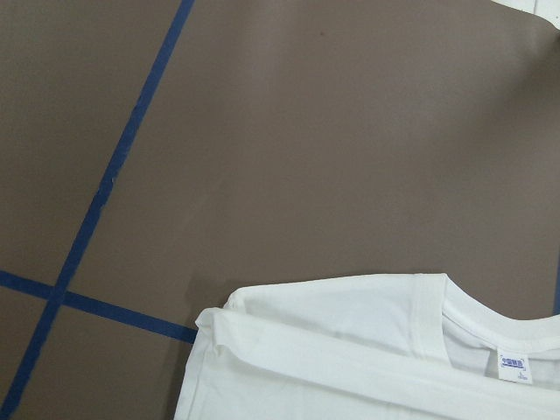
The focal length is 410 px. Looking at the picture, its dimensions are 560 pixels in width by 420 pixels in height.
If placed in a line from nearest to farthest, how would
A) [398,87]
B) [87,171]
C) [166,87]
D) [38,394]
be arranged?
[38,394]
[87,171]
[166,87]
[398,87]

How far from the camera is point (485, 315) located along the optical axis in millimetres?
343

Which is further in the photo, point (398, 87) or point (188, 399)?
point (398, 87)

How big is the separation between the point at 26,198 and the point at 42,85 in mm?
91

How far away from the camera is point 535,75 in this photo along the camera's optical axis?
0.41 m

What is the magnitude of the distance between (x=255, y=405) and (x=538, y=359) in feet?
0.79

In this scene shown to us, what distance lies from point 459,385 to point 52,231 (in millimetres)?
335

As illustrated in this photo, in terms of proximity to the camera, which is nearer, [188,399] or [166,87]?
[188,399]

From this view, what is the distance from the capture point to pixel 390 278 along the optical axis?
0.33m

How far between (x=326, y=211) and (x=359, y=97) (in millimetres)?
112

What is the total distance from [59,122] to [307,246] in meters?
0.21

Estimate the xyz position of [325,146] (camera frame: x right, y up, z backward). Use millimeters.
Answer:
(38, 57, -350)

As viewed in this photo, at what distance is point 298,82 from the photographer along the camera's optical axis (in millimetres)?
359

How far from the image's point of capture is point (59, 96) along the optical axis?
31.7 centimetres

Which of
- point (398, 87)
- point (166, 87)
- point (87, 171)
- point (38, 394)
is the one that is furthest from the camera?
point (398, 87)

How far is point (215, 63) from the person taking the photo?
348 millimetres

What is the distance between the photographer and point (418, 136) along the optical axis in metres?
0.37

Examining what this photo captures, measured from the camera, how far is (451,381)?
0.33m

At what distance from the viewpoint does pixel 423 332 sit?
1.081 ft

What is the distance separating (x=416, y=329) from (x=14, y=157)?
33.7cm

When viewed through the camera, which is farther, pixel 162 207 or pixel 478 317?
pixel 478 317

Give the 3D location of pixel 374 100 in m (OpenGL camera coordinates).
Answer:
(0.085, 0.102, -0.370)

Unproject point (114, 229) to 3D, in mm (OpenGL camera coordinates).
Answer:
(-124, -13, -303)
